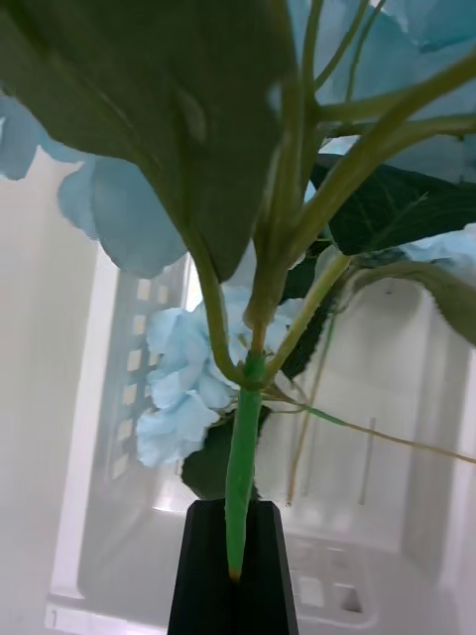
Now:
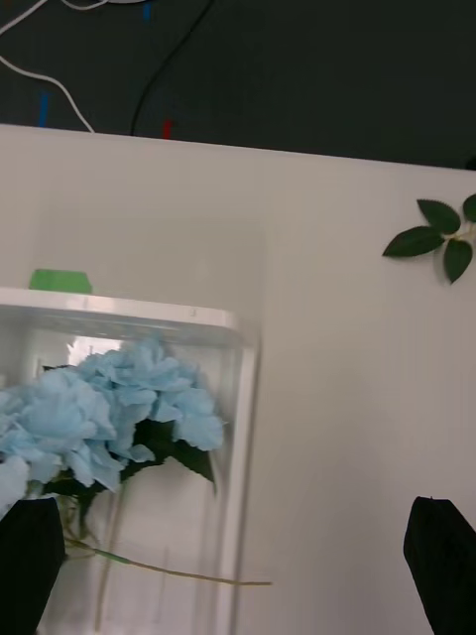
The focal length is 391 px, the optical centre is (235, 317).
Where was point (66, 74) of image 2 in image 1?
out of view
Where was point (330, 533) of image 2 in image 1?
out of view
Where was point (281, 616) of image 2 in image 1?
out of view
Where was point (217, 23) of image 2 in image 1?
out of view
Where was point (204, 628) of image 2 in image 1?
[422, 513]
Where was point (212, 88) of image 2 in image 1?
out of view
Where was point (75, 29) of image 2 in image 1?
out of view
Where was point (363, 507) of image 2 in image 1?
out of view
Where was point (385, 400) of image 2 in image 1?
out of view
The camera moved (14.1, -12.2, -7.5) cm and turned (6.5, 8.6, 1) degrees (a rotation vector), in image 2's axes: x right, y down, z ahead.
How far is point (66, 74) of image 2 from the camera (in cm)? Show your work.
In image 1: out of view, so can't triangulate
Depth by eye ≈ 125.6 cm
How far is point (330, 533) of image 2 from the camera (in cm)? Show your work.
In image 1: out of view, so can't triangulate
Depth by eye ≈ 42.8 cm
